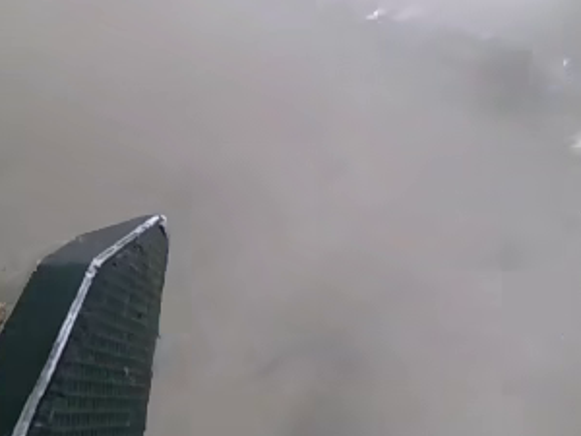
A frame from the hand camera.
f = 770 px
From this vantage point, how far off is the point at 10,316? Approximately 7.2 cm.
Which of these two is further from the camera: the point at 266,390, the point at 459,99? It would be the point at 459,99.
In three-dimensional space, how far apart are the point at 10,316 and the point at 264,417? Roughly 7.3 cm.
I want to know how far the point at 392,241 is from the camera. 17.8 cm or so.
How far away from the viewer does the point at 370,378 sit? It's roughly 14.6 cm from the lens.
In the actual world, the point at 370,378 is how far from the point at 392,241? Roughly 4.1 cm.
